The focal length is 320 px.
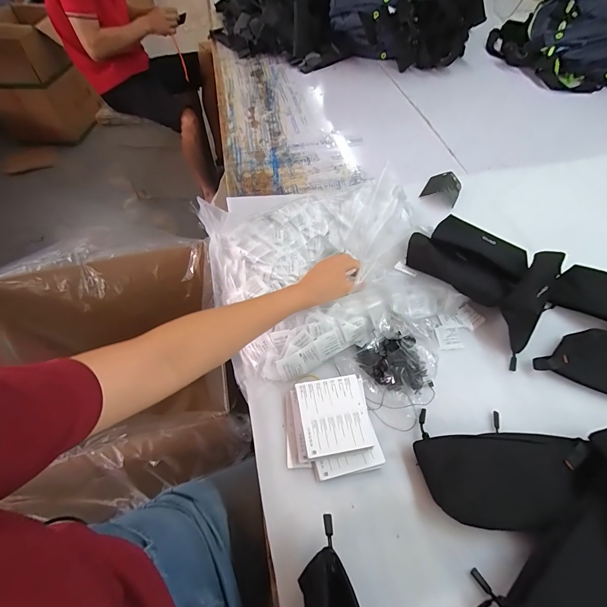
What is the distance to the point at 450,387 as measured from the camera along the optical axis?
0.501 m

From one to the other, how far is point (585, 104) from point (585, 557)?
1.412 metres

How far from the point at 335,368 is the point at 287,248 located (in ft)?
0.743

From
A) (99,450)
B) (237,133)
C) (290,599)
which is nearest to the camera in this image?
(290,599)

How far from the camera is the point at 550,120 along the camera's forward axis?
1145 mm

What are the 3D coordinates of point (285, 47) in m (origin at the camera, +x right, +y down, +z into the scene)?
(-0.067, -0.964, 1.223)

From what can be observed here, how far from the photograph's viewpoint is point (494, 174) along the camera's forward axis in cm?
80.5

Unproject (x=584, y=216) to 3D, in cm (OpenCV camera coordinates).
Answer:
(64.5, -19.9, 74.5)

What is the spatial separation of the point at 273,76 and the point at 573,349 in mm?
1229

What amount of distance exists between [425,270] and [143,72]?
1712 millimetres

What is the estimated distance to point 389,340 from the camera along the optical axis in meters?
0.505

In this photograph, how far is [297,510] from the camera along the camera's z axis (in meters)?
0.412

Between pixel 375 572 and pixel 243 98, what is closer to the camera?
pixel 375 572

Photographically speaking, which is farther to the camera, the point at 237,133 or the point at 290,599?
the point at 237,133

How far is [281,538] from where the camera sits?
1.308 ft

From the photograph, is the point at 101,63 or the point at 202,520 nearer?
the point at 202,520

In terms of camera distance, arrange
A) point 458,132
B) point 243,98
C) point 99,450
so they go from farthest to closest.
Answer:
point 458,132 → point 243,98 → point 99,450

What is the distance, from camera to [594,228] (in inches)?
28.84

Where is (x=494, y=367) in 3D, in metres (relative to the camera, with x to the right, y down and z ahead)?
(0.307, 0.103, 0.523)

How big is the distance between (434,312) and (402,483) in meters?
0.273

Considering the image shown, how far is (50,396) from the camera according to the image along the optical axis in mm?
229

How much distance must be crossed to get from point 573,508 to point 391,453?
20.5 cm

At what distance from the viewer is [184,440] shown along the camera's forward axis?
65.2 centimetres
